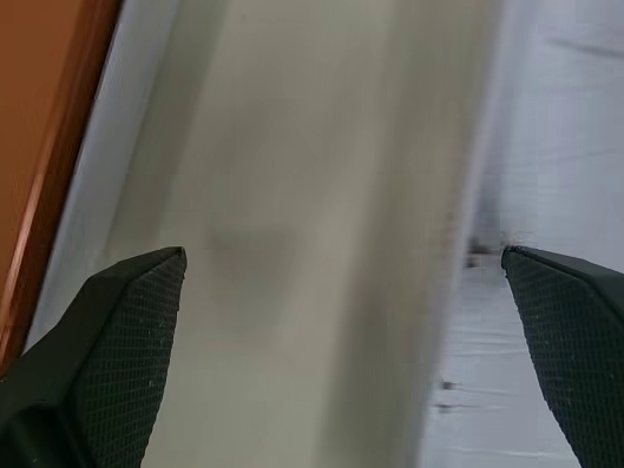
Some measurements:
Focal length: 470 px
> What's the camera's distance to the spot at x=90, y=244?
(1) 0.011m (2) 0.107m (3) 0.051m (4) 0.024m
2
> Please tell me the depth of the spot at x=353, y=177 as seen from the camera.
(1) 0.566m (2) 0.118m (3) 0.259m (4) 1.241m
2
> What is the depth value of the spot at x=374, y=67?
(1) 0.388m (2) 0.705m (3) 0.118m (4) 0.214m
3
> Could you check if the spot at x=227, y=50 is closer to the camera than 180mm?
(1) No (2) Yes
2
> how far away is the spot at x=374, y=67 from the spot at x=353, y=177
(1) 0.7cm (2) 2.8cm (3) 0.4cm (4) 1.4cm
2
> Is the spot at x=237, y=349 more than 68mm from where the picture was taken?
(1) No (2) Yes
2
